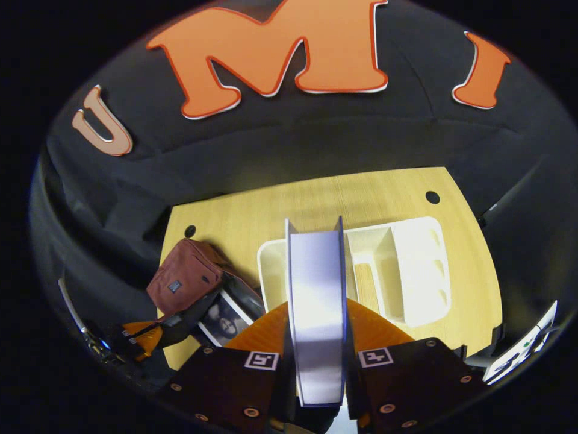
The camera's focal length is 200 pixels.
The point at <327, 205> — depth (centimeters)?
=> 58.5 cm
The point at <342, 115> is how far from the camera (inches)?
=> 13.3 in
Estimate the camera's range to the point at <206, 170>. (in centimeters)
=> 50.3 cm
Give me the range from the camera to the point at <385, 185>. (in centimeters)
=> 58.0 cm
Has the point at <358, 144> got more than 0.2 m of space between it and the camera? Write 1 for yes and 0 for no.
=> 1
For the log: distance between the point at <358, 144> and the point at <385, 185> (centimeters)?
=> 21.8 cm
